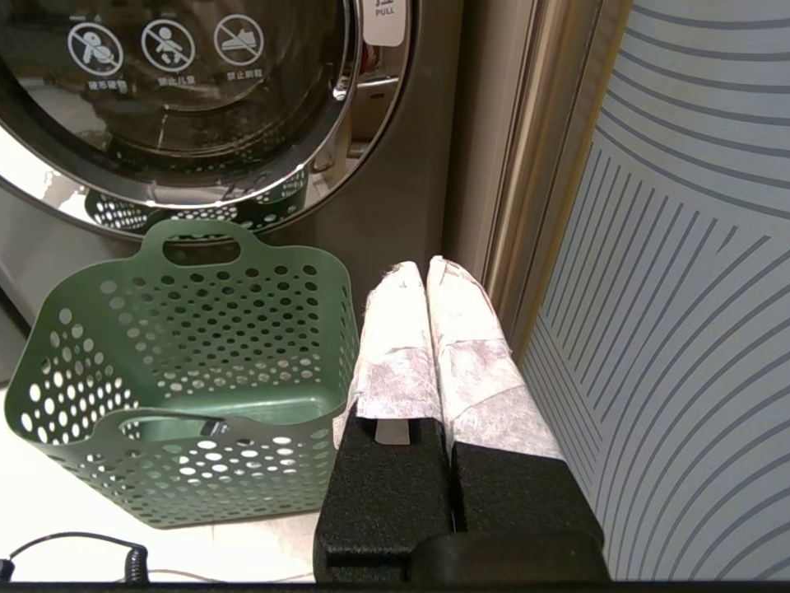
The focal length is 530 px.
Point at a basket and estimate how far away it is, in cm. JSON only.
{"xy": [197, 329], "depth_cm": 78.8}
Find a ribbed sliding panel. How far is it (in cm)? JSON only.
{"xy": [740, 289], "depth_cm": 24.4}
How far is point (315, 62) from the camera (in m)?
0.611
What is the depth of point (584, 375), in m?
0.402
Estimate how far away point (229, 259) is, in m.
0.715
